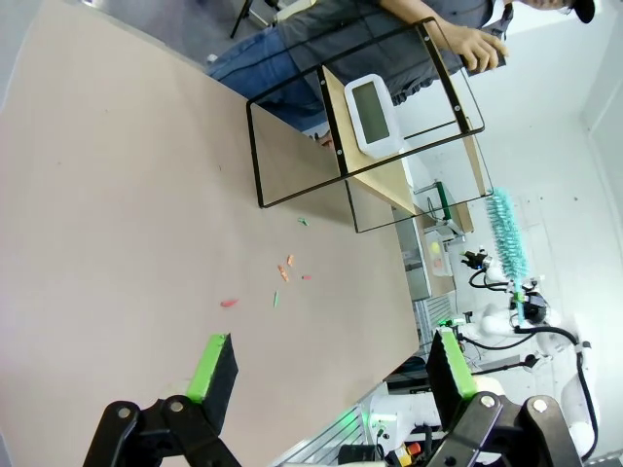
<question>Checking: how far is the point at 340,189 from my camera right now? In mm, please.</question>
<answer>about 881 mm</answer>
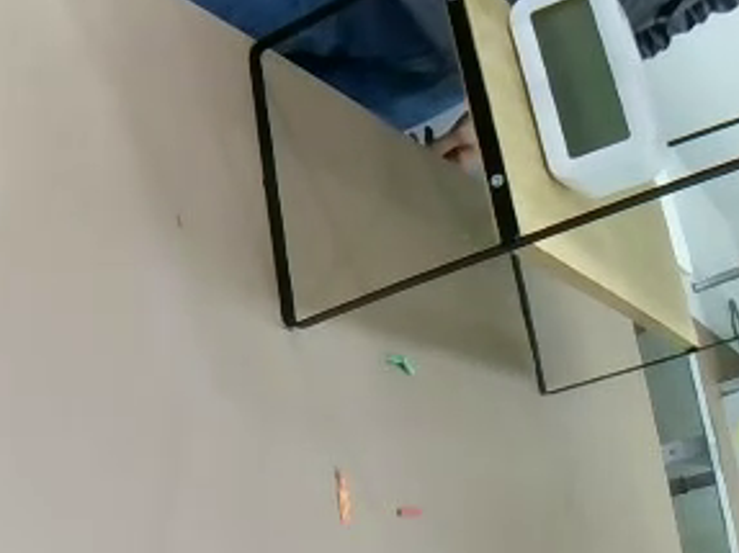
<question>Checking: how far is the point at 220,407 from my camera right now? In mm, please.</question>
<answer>about 494 mm</answer>
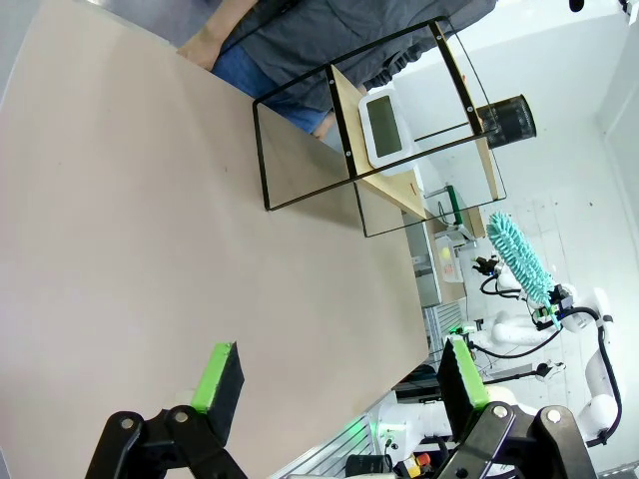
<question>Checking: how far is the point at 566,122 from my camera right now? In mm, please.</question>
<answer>about 2802 mm</answer>
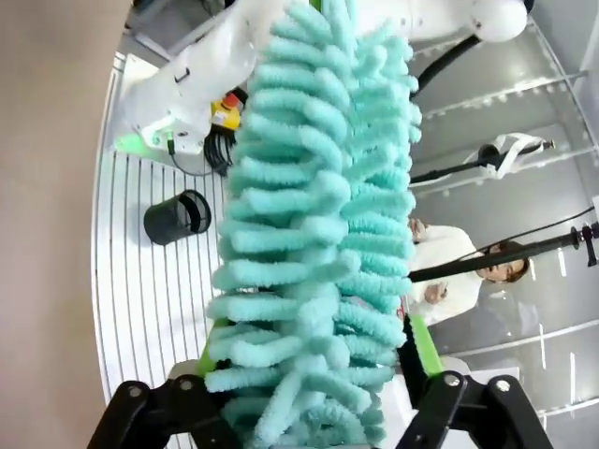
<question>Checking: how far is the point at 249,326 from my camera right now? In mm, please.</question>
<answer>about 113 mm</answer>
